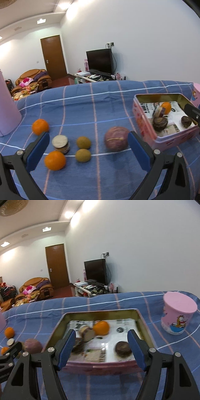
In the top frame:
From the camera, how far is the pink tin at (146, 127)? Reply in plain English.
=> The pink tin at (146, 127) sits 161 mm from the camera.
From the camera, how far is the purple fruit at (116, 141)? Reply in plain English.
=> The purple fruit at (116, 141) sits 138 mm from the camera.
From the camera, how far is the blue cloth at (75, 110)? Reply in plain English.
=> The blue cloth at (75, 110) sits 265 mm from the camera.
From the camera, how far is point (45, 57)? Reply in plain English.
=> Point (45, 57) sits 3244 mm from the camera.
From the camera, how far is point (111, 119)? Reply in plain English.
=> Point (111, 119) sits 240 mm from the camera.
